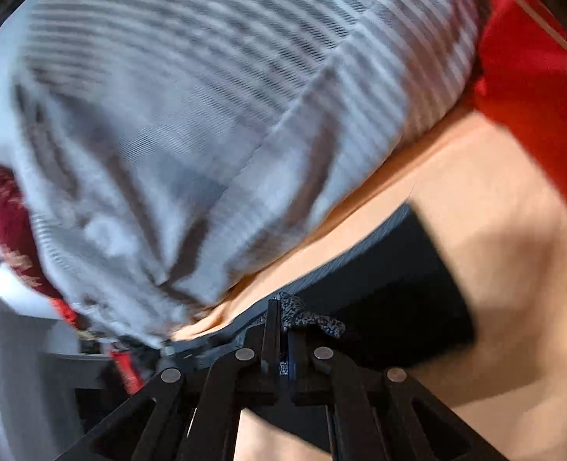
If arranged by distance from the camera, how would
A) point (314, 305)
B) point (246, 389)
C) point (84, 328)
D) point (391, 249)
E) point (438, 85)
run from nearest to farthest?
point (246, 389)
point (438, 85)
point (391, 249)
point (314, 305)
point (84, 328)

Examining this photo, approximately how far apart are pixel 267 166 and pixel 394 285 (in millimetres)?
163

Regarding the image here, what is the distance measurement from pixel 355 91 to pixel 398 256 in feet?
0.49

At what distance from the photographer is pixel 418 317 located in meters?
0.18

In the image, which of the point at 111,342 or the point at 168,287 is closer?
the point at 168,287

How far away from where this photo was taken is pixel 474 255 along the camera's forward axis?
0.15 m

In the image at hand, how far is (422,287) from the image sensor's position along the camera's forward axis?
18.0 cm

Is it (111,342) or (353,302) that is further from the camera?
(111,342)

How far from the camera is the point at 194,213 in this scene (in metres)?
0.26

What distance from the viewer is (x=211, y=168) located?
0.733ft

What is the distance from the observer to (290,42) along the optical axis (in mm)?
141

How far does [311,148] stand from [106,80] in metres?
0.23

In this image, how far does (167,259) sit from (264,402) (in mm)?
308

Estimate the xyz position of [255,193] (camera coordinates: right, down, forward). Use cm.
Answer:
(-2.8, -3.8, 24.1)

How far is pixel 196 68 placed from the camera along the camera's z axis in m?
0.16

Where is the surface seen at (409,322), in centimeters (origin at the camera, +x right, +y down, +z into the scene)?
(11.3, 8.0, 18.2)

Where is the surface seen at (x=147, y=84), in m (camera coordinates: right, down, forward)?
(-0.126, -0.138, 0.168)

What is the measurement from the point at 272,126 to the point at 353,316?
0.654 feet

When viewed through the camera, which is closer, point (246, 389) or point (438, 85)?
point (246, 389)

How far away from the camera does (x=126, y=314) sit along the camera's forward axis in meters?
0.61

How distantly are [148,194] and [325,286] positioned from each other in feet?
0.78

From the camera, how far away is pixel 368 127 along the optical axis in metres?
0.18

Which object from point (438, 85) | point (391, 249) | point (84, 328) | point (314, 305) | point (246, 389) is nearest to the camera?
point (246, 389)
